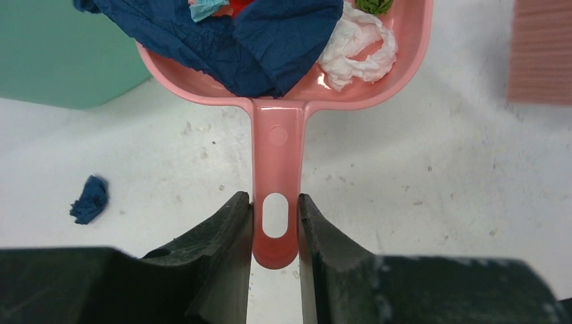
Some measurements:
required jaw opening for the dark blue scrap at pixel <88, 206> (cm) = 3.2
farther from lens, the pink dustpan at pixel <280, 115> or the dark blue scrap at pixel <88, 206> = dark blue scrap
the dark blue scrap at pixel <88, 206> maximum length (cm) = 6.3
